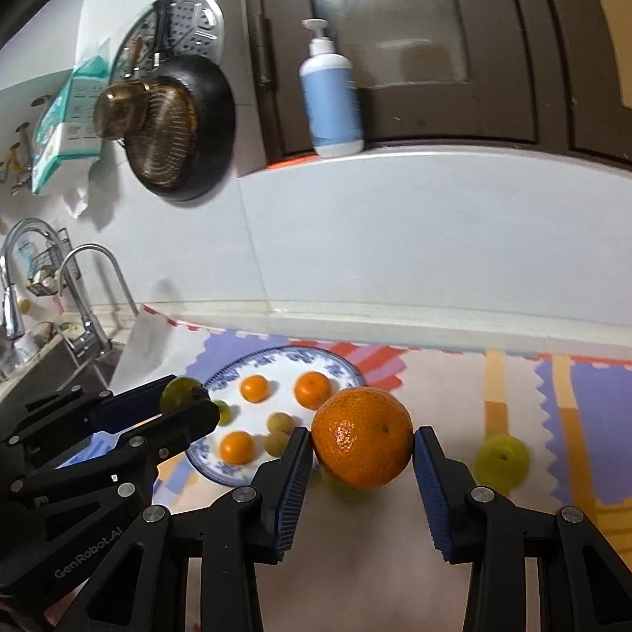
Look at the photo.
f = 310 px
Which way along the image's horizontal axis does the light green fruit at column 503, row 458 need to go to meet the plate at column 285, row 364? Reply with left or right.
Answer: Left.
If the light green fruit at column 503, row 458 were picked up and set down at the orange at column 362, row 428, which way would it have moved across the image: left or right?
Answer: Left.
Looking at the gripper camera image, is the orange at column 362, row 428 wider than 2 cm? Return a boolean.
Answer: True
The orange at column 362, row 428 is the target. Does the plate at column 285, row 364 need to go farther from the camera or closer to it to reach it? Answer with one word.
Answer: Closer.
